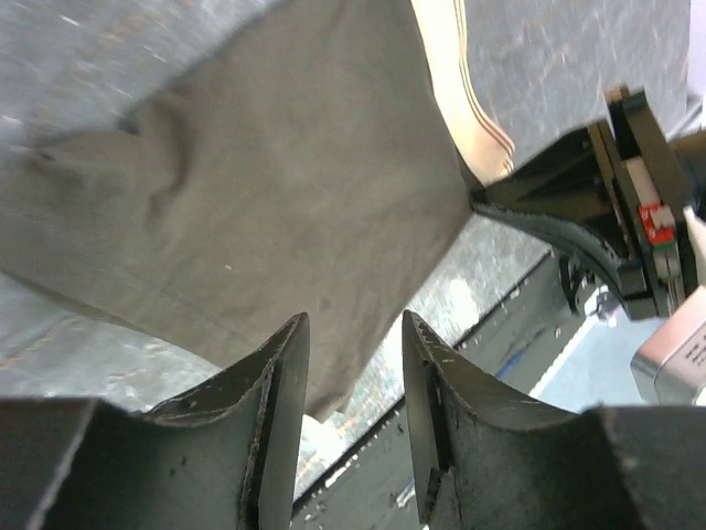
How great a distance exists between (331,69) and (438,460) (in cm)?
19.4

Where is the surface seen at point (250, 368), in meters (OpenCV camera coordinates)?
(-0.023, 0.022, 0.094)

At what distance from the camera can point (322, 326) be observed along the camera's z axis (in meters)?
0.241

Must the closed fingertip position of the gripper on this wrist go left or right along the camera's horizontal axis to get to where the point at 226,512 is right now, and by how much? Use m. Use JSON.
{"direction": "left", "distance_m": 0.018}

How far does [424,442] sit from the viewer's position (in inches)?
3.54

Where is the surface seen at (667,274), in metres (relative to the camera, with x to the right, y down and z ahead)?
(0.128, 0.003, 0.177)

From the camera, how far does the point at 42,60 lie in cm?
14.4

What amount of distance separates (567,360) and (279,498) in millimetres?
432

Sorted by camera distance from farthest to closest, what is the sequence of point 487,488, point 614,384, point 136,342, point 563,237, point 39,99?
1. point 614,384
2. point 563,237
3. point 136,342
4. point 39,99
5. point 487,488

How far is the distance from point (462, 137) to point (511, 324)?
0.170 meters

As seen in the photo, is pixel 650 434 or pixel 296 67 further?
pixel 296 67

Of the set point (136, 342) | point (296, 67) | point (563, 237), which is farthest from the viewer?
point (563, 237)

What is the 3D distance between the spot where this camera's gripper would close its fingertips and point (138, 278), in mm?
93

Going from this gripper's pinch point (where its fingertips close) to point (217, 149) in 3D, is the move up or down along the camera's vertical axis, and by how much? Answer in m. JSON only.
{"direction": "up", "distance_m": 0.069}

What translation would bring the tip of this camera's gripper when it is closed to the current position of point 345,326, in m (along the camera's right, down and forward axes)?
(-0.006, 0.016, 0.102)

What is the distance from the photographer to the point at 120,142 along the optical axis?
0.162m

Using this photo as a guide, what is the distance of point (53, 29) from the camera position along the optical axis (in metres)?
0.144

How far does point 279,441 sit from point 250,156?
0.459 ft

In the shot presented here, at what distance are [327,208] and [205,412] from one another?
0.557 feet

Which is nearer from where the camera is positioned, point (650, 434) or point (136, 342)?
point (650, 434)

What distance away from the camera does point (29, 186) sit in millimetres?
147

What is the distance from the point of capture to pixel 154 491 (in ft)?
0.146

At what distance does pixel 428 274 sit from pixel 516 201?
0.073 metres

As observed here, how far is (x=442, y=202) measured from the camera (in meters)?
0.285

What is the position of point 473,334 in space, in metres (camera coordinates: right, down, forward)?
(0.089, 0.052, 0.338)

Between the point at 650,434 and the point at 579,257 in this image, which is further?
the point at 579,257

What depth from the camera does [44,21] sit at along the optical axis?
0.466ft
